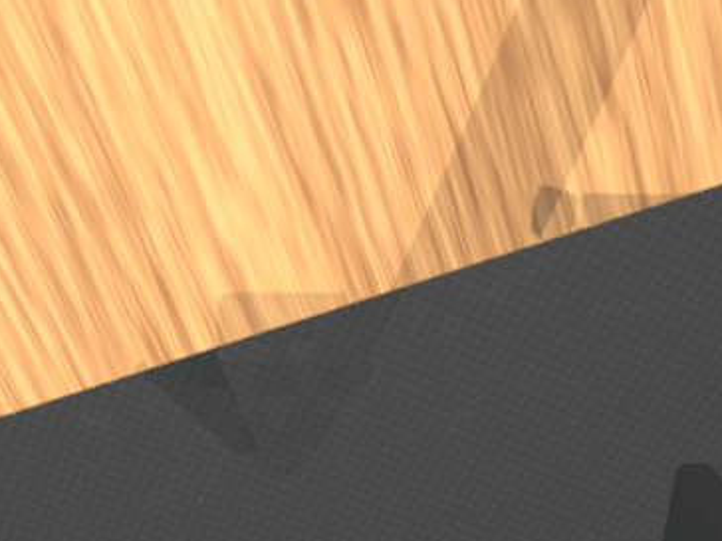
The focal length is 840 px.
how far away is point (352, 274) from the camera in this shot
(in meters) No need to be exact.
0.42 meters
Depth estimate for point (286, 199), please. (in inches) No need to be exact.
16 inches
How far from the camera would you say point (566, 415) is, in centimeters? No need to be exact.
135 centimeters
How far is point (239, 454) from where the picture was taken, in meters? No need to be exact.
1.35 meters
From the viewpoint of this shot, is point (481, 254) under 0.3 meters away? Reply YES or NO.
NO
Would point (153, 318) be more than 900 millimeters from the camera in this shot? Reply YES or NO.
NO
